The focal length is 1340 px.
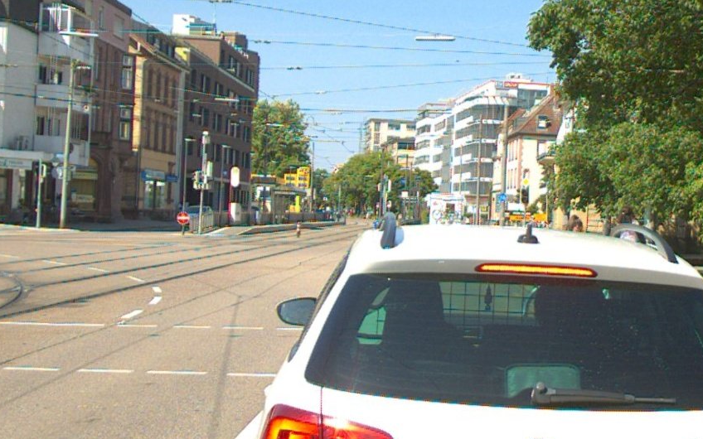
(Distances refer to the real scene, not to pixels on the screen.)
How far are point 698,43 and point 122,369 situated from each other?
16.9 m

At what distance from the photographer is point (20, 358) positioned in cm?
1341

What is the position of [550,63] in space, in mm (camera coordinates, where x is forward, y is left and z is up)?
(29766, -4451, 3347)

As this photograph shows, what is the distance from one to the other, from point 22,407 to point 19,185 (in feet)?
218

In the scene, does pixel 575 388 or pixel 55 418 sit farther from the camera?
pixel 55 418

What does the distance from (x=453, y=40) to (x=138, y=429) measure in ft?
163

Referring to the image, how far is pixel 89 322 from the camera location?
1753cm

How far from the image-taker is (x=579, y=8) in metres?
25.8

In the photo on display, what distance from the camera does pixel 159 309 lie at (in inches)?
786

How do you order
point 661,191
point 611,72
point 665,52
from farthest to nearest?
point 661,191 > point 611,72 > point 665,52

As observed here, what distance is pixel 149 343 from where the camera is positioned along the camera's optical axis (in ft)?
48.6

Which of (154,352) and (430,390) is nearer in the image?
(430,390)

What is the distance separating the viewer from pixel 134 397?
10805mm

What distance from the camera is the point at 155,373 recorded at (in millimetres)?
12248

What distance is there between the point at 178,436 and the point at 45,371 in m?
3.86

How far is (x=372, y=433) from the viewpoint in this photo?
144 inches

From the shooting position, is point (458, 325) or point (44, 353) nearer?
point (458, 325)

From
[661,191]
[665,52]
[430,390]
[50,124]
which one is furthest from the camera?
[50,124]

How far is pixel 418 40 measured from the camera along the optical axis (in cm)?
5791

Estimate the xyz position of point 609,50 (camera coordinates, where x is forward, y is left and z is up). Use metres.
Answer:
(29.16, -5.69, 3.57)

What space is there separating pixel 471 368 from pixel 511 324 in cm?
17

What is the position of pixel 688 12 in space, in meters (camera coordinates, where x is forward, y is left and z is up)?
(25.47, -6.52, 3.85)

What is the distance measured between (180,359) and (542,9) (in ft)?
53.4
